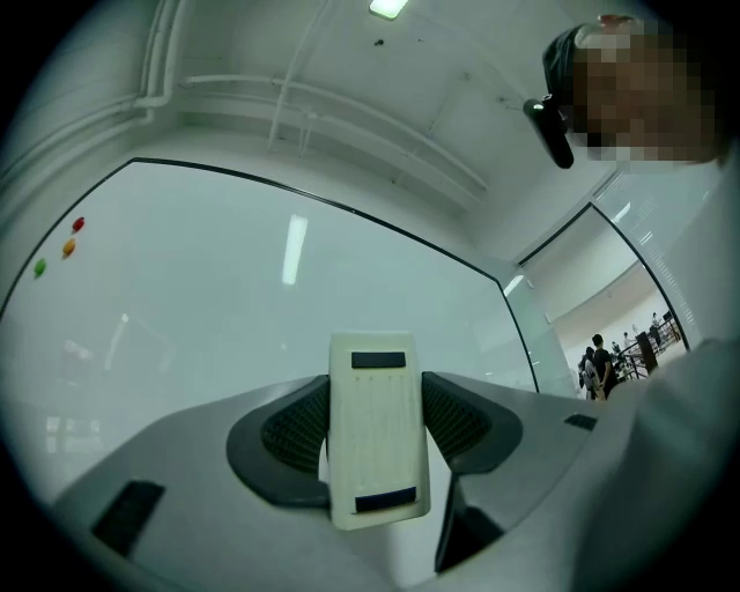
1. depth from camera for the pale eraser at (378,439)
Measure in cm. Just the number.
7.2
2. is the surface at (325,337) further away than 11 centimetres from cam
yes
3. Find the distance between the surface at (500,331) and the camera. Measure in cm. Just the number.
37.8
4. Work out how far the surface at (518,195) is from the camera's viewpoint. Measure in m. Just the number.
1.361
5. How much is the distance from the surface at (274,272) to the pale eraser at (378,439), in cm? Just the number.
21.9
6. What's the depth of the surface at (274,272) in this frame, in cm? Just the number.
21.3
